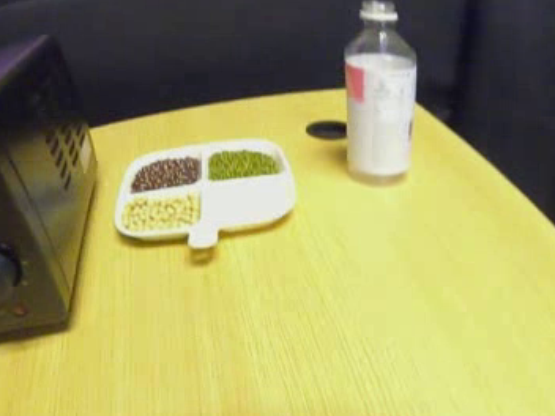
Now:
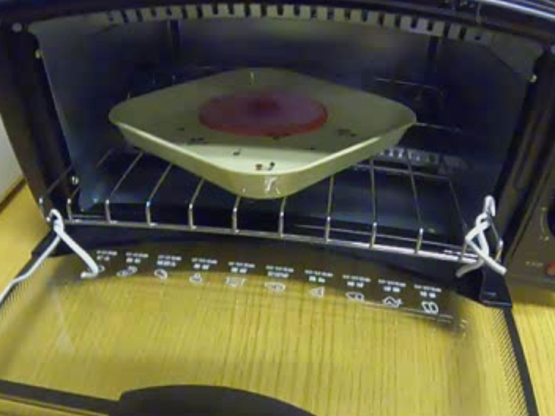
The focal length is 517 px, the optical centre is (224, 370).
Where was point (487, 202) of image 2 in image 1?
out of view
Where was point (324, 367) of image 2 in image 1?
out of view
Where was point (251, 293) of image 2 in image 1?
out of view
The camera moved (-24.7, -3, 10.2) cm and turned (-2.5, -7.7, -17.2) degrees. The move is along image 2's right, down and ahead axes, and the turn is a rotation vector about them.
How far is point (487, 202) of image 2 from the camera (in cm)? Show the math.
Match in image 1: out of view, so can't triangulate
Depth ≈ 21.2 cm
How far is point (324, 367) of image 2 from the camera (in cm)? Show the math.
Match in image 1: out of view, so can't triangulate
Depth ≈ 24.2 cm
